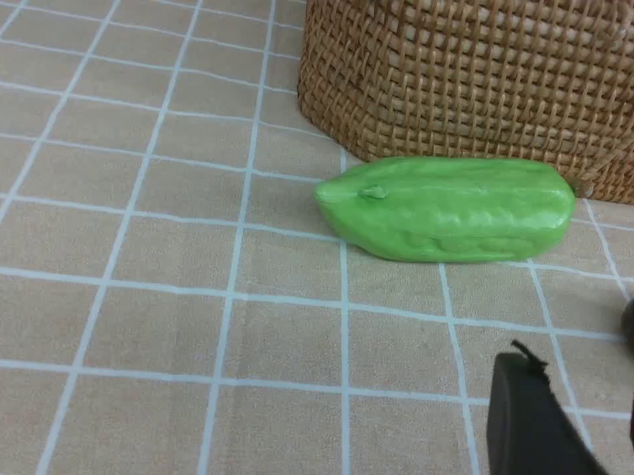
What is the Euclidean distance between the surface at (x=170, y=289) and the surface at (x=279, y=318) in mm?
Around 45 mm, point to point.
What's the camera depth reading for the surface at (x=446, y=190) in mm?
The camera is 262 mm from the surface at (x=446, y=190).
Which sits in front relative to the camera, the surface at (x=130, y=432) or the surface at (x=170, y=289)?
The surface at (x=130, y=432) is closest.
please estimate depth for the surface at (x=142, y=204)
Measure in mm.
Roughly 277 mm from the viewpoint.
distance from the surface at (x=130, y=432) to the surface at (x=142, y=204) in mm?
Just about 112 mm.
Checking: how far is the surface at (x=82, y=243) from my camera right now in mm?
Looks like 255 mm.
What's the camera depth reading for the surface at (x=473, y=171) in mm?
275 mm, roughly.
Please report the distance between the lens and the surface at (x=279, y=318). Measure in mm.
It's about 245 mm away.
